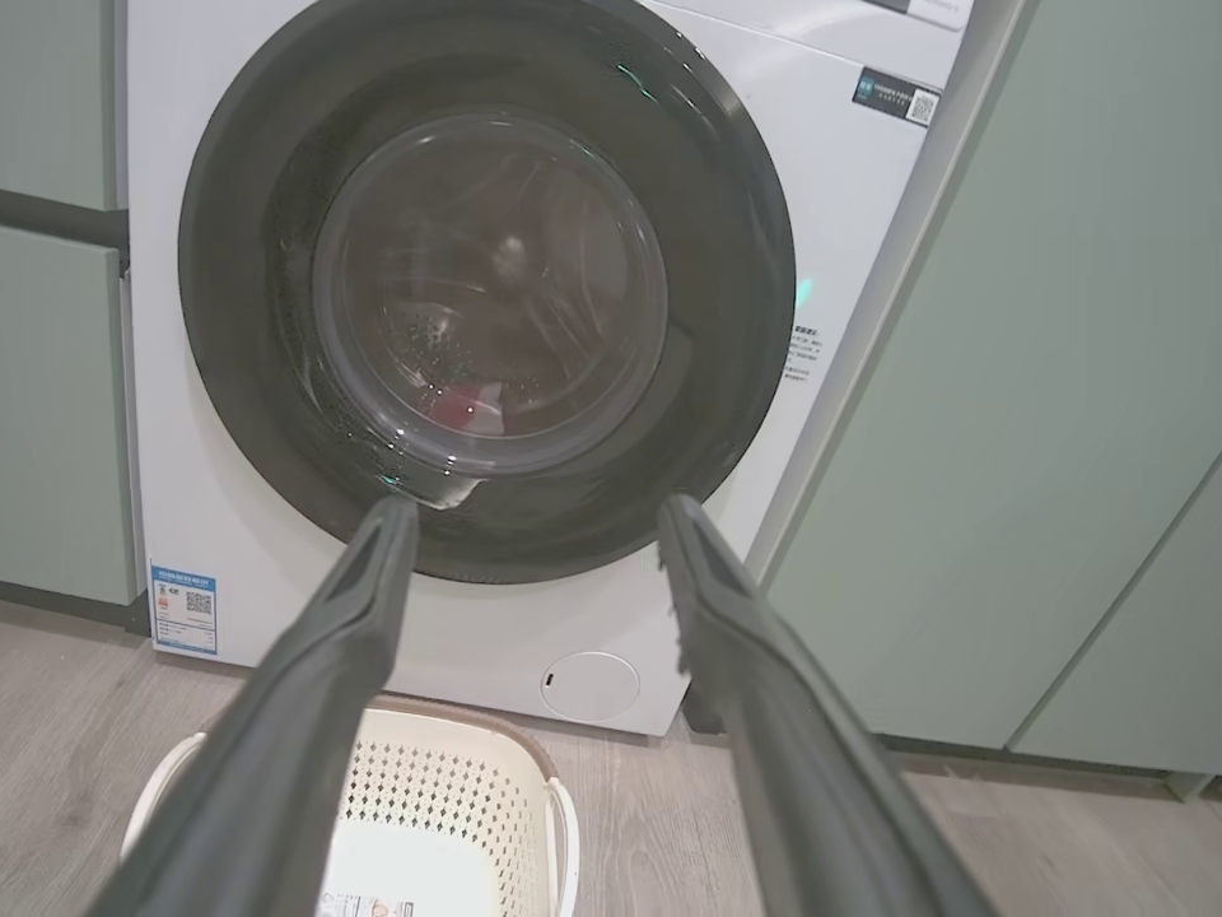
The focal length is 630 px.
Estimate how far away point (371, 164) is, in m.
0.501
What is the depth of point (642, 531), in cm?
58.2
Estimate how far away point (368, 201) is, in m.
0.520
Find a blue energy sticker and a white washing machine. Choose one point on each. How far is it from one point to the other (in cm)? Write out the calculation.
Blue energy sticker: at (182, 590), depth: about 67.1 cm
White washing machine: at (511, 214), depth: about 52.2 cm
Difference across the image: about 50.7 cm
Depth difference = 67.1 - 52.2 = 14.9 cm
Total distance = sqrt(difference across the image^2 + depth difference^2) = sqrt(50.7^2 + 14.9^2) = 52.8 cm
